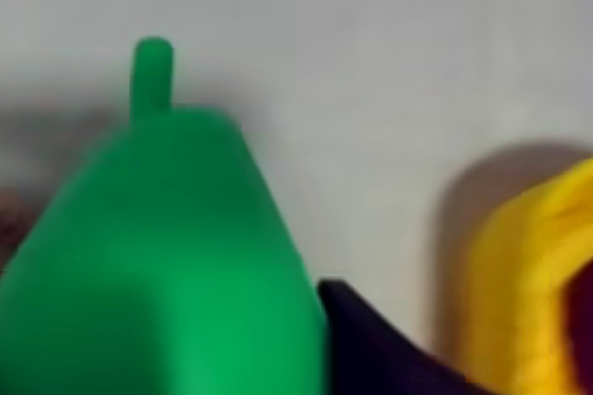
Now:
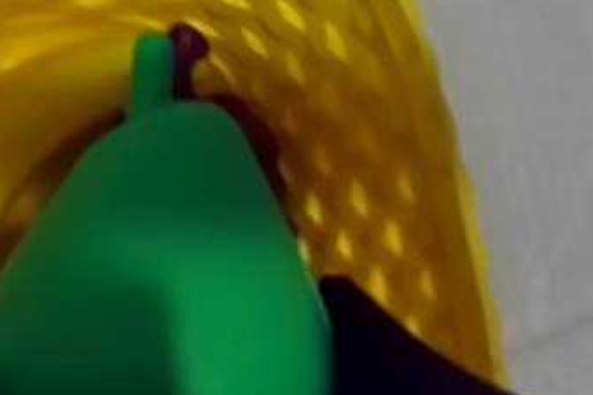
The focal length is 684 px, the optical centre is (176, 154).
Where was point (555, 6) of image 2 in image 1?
out of view
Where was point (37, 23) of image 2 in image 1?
[584, 211]
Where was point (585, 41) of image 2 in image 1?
out of view
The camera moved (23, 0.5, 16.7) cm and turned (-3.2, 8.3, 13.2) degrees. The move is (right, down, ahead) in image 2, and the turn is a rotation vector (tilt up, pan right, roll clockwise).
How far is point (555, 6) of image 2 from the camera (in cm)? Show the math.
In image 1: out of view, so can't triangulate
Depth by eye ~ 29.3 cm
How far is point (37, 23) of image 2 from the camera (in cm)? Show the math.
In image 1: (584, 211)
Lens distortion: too large to triangulate
Depth by eye ~ 21.0 cm
